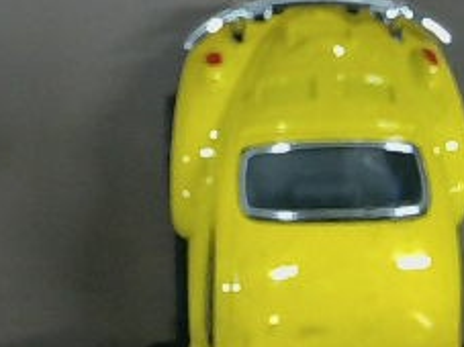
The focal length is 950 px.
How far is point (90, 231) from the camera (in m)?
0.166
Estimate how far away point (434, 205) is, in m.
0.131
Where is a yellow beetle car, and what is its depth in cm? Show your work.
Pixel: (317, 131)
Edges: (187, 272), (458, 272)
Apparent size = 458 - 187 = 271 px
True size ≈ 3.8 cm
Depth = focal length * true size / apparent size = 950 * 3.8 / 271 = 13.3 cm
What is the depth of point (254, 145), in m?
0.131
